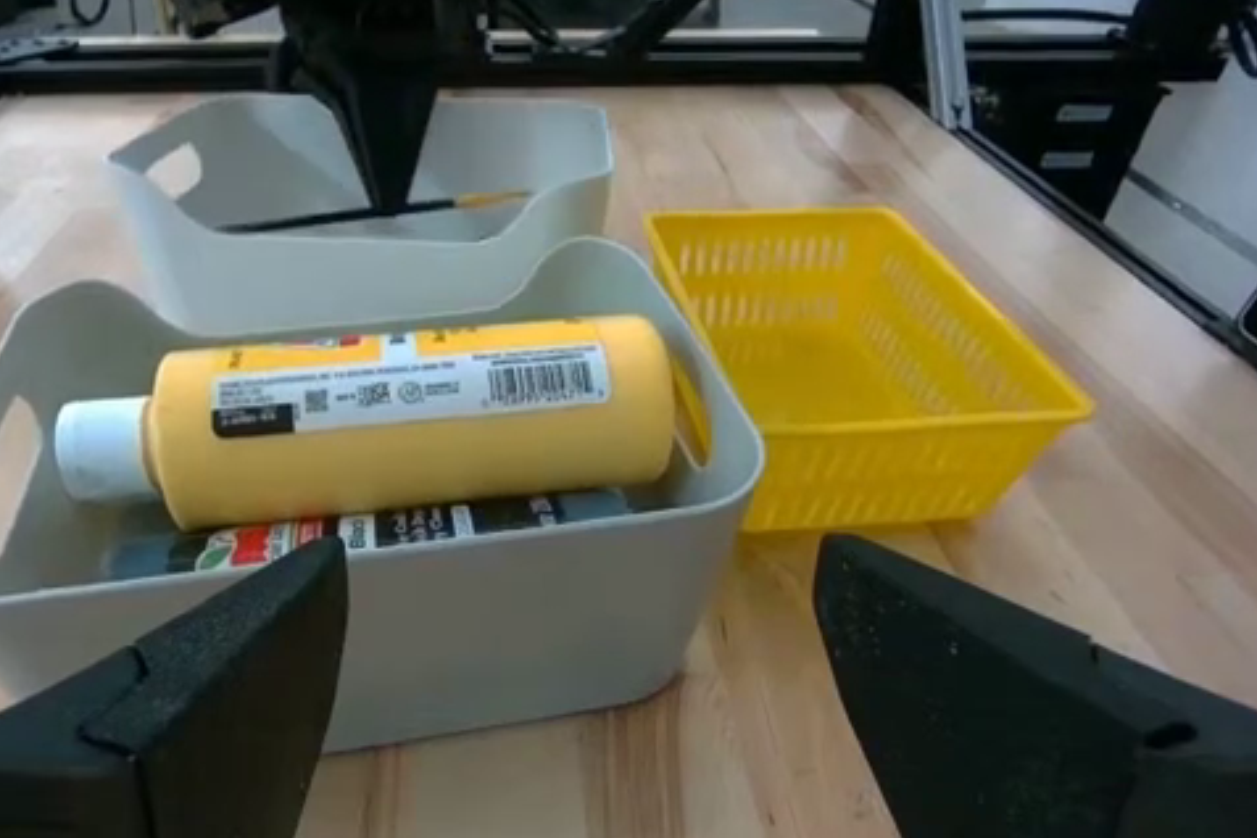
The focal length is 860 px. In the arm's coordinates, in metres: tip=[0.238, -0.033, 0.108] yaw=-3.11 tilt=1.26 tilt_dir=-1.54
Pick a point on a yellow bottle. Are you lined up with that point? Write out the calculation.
Yellow bottle: at (425, 415)
Going straight down, the gripper lands: below the picture
Offset right in the picture: about -0.032 m
Offset up in the picture: about 0.100 m
Picture right, in the arm's axes = (cos(yaw), sin(yaw)) = (cos(-3.11), sin(-3.11)) = (-1.000, -0.032)
Picture up, in the arm's axes = (-sin(yaw), cos(yaw)) = (0.032, -1.000)
Move = offset right * picture right + offset up * picture up = -0.032 * (-1.000, -0.032) + 0.100 * (0.032, -1.000) = (0.035, -0.099) m
New position = tip + move = (0.238, -0.033) + (0.035, -0.099) = (0.273, -0.132) m
Distance to move = sqrt(0.035^2 + (-0.099)^2) = 0.105 m
Lined up (within 0.02 m)? 0.105 >= 0.02, so no
